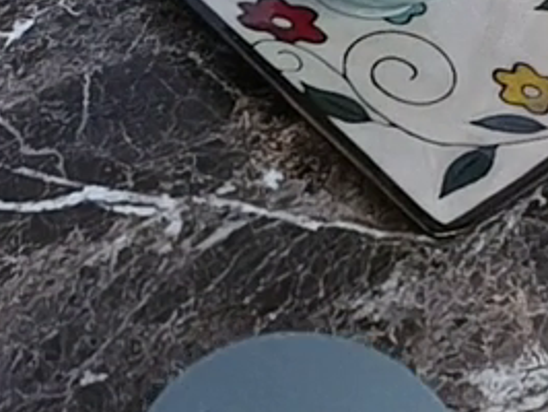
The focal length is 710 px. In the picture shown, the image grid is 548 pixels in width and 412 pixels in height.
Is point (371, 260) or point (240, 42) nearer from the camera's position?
point (371, 260)

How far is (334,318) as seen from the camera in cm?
23.0

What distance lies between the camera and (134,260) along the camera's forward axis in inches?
9.32

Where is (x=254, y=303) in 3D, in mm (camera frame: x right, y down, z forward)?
(-6, 32, 231)

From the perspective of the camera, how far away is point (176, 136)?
0.27 metres

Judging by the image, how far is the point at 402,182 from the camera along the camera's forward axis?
24.5 centimetres

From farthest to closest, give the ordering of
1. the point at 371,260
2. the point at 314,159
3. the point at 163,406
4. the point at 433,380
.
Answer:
the point at 314,159 → the point at 371,260 → the point at 433,380 → the point at 163,406

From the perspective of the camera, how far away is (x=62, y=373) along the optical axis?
0.688 feet

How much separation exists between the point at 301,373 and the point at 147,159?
0.572 ft

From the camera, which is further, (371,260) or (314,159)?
(314,159)

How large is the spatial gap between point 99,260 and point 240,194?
5.6 centimetres

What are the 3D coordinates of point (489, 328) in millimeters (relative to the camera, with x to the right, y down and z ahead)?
(74, 42, 233)

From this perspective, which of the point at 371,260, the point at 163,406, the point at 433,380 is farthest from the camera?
the point at 371,260

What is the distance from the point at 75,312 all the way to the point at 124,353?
23 mm

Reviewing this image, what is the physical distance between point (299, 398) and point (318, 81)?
0.19m

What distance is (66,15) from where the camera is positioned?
1.022 ft

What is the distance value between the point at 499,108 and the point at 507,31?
0.189ft

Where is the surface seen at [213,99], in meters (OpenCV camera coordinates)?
(-0.025, -0.043, 0.285)

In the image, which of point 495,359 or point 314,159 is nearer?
point 495,359

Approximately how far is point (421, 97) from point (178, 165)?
10.3cm

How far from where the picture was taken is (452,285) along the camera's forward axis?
0.795 feet

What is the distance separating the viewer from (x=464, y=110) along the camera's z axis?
283 mm

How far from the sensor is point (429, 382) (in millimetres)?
219
